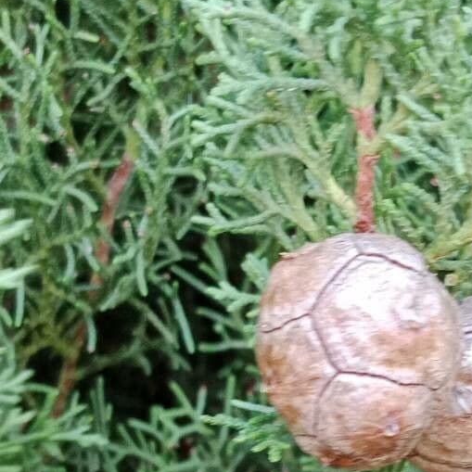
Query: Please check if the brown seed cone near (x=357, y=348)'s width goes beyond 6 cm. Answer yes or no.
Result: No
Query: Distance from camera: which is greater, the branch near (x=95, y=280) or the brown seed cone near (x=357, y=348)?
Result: The branch
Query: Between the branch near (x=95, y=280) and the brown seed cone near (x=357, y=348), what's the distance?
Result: 9 cm
